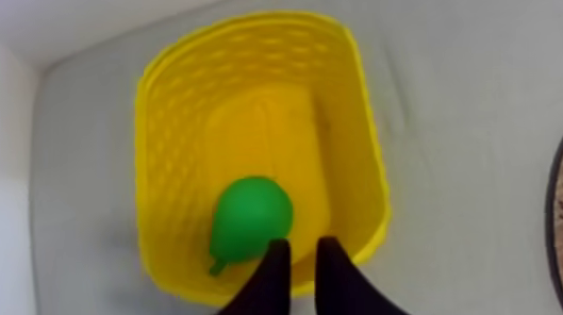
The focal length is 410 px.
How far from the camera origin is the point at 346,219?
35.6 cm

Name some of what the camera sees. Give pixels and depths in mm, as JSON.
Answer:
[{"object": "yellow basket", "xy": [365, 113], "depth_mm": 292}, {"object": "pear", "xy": [251, 218], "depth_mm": 354}]

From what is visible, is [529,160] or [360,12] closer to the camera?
[529,160]

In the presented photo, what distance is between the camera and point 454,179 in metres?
0.37

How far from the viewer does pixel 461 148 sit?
0.38 metres

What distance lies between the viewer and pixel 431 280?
35.4 centimetres

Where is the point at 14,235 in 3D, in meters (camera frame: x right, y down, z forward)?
(-0.341, 0.095, 0.437)

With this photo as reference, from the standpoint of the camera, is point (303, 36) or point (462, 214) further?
point (462, 214)

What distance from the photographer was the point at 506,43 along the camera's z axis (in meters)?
0.40

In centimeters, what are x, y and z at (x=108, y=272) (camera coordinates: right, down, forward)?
(-19.5, 12.7, 41.8)

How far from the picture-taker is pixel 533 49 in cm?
38.9

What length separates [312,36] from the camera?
32.8cm

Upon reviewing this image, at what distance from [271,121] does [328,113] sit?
0.189 ft

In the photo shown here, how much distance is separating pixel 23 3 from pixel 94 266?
0.34m

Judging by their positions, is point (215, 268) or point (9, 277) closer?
point (215, 268)

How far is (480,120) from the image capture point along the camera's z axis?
1.256ft

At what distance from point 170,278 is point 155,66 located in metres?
0.17

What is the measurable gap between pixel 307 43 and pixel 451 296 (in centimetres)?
26.4
